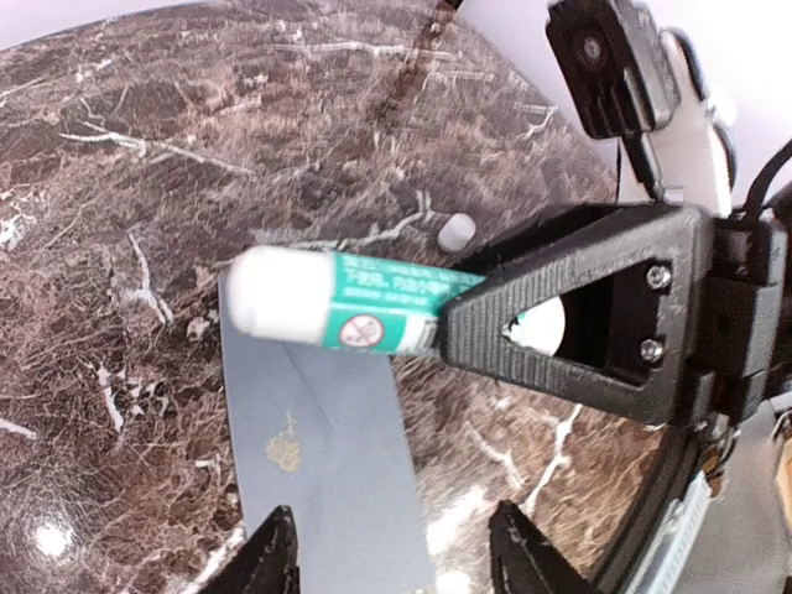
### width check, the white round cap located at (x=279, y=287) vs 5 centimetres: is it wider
nope

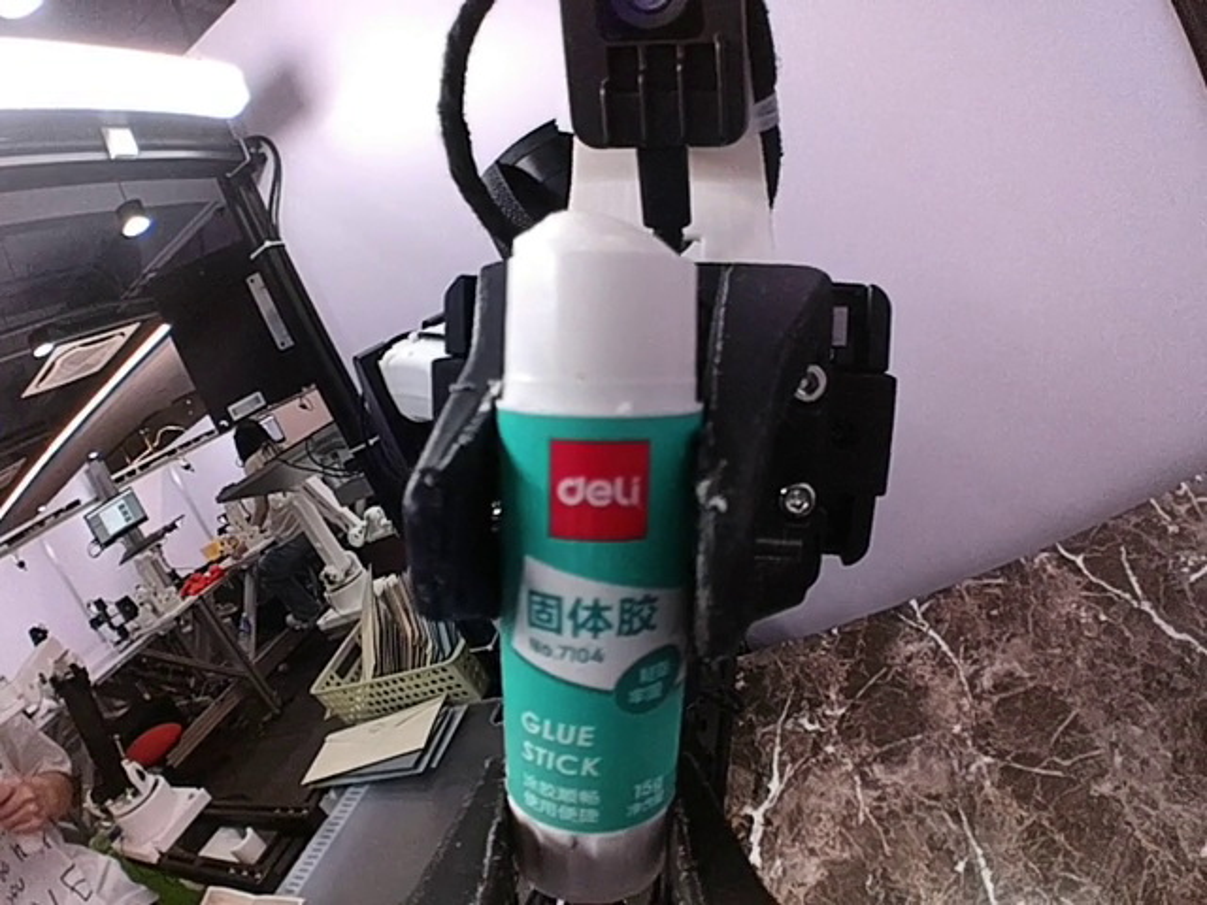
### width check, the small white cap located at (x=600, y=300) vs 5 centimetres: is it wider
nope

